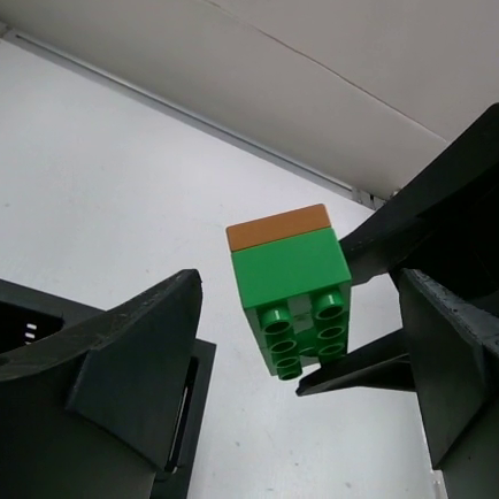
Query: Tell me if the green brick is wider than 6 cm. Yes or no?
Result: no
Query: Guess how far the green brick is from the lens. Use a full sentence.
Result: The depth of the green brick is 12.7 cm.
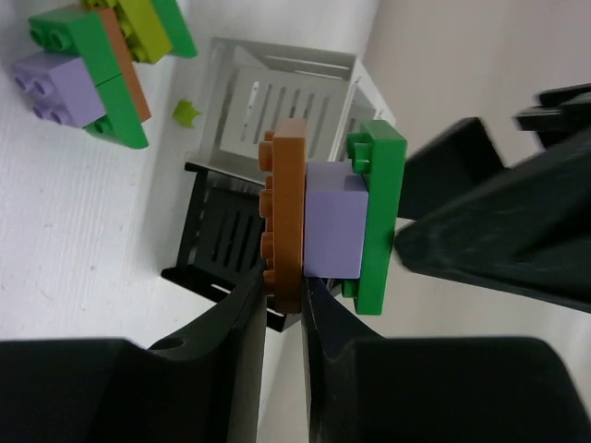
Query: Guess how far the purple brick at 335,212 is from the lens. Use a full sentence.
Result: The depth of the purple brick at 335,212 is 11.4 cm.
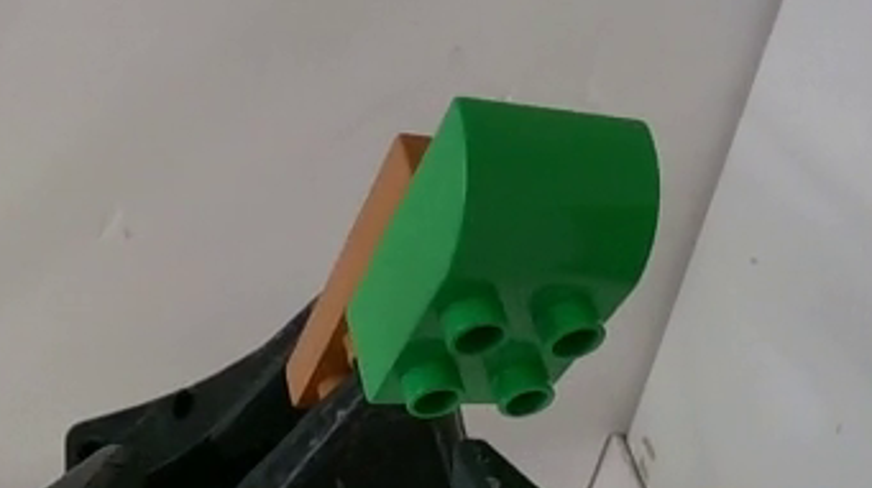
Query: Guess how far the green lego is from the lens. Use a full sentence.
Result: The depth of the green lego is 13.4 cm.
